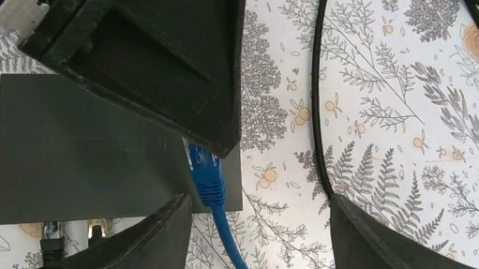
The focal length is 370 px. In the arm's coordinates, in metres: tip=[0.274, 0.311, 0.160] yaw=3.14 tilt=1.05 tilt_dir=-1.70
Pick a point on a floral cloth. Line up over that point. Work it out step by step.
Floral cloth: at (426, 147)
Going straight down, the gripper lands at: (227, 208)
Gap right in the picture ≈ 0.182 m
Gap up in the picture ≈ 0.055 m
Picture right, in the arm's axes = (cos(yaw), sin(yaw)) = (cos(3.14), sin(3.14)) = (-1.000, 0.002)
Picture up, in the arm's axes = (-sin(yaw), cos(yaw)) = (-0.002, -1.000)
Move = gap right * picture right + gap up * picture up = 0.182 * (-1.000, 0.002) + 0.055 * (-0.002, -1.000) = (-0.182, -0.055) m
New position = tip + move = (0.274, 0.311) + (-0.182, -0.055) = (0.092, 0.256) m
Distance to move = sqrt((-0.182)^2 + (-0.055)^2) = 0.190 m
Already lined up (within 0.02 m)? 0.190 >= 0.02, so no
